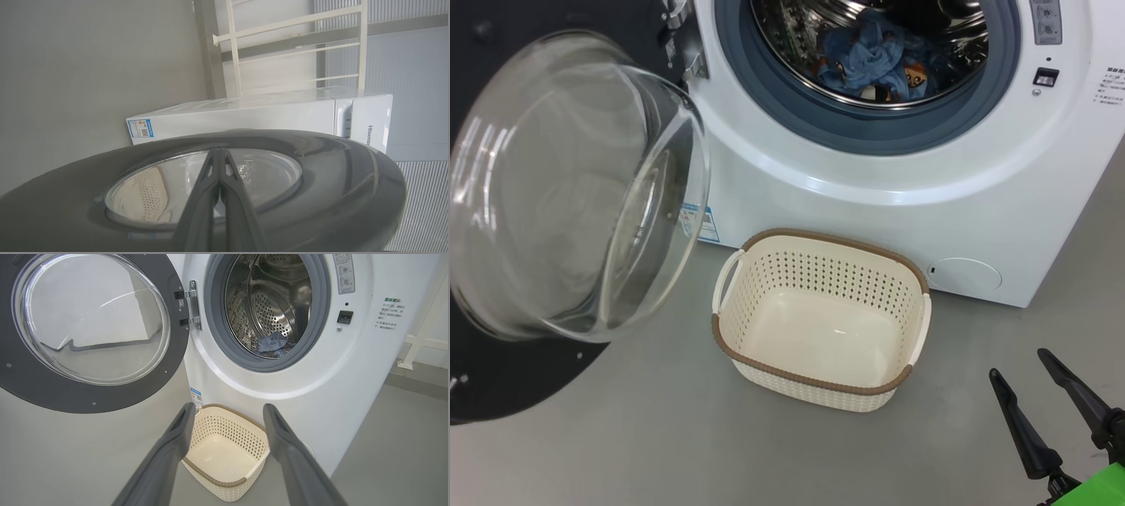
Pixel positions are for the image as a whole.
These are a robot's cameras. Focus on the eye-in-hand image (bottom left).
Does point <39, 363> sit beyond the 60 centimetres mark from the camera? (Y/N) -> N
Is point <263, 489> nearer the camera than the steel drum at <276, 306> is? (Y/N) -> Y
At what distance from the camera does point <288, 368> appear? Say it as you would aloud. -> forty-two centimetres
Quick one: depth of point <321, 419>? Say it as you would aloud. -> forty centimetres
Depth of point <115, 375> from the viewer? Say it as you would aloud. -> forty-four centimetres
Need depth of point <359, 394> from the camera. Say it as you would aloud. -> thirty-three centimetres
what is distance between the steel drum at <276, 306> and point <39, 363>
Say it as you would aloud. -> seventy-four centimetres
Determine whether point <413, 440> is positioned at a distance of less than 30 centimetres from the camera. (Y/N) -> N
